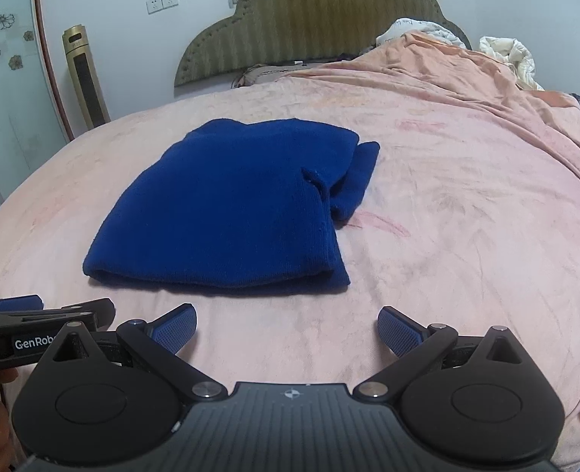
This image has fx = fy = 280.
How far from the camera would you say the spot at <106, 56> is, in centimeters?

Roughly 109.0 cm

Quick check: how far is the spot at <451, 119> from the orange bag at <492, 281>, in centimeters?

The camera can't see the orange bag from here.

